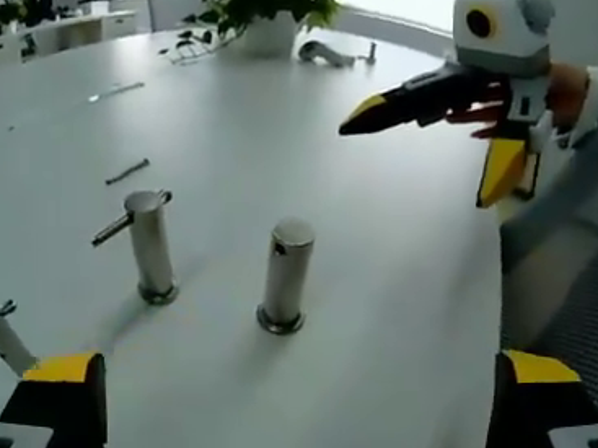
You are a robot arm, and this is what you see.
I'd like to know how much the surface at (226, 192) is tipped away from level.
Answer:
roughly 0 degrees
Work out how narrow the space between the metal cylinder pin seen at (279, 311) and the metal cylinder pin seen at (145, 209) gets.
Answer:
roughly 47 mm
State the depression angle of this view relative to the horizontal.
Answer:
roughly 37 degrees
